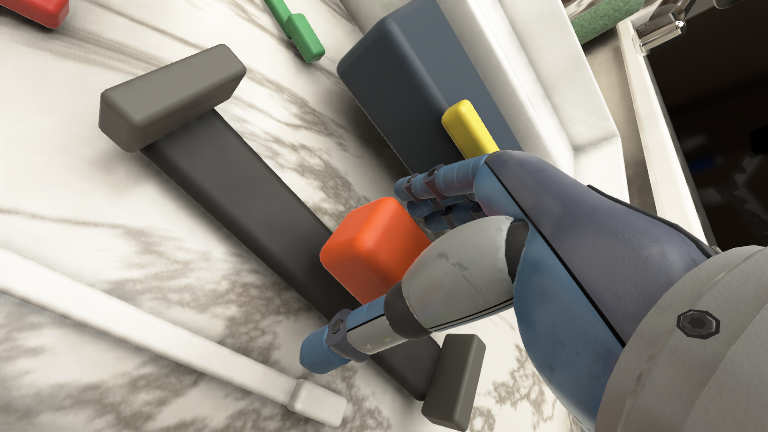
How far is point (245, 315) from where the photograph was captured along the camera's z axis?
154mm

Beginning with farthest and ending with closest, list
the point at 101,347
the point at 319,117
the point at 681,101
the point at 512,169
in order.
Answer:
1. the point at 681,101
2. the point at 319,117
3. the point at 101,347
4. the point at 512,169

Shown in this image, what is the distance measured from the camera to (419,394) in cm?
19.8

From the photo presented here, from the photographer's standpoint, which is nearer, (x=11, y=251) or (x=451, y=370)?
(x=11, y=251)

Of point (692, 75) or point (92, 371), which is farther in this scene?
point (692, 75)

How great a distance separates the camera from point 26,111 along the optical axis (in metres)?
0.119

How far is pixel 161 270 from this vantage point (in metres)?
0.136

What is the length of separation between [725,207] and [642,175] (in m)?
0.211

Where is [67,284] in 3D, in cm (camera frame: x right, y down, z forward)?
(-11.2, 2.4, 11.0)

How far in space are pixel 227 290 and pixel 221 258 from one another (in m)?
0.016

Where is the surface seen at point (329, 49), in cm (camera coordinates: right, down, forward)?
(-4.3, -13.0, 24.3)

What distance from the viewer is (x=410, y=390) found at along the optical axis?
0.196 meters

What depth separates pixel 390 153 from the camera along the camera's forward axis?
0.262 metres

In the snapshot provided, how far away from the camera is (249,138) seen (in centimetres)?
17.9

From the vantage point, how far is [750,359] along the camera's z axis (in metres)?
0.032

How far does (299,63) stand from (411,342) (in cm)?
20.5

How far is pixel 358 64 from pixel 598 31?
57.75 inches

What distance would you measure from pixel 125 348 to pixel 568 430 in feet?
1.439

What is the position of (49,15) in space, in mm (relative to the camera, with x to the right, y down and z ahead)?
(-130, -78, 121)

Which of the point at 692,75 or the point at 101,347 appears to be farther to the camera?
the point at 692,75

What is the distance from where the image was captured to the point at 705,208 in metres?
0.440

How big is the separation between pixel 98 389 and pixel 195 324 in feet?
0.117

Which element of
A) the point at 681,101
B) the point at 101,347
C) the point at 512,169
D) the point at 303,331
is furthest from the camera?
the point at 681,101
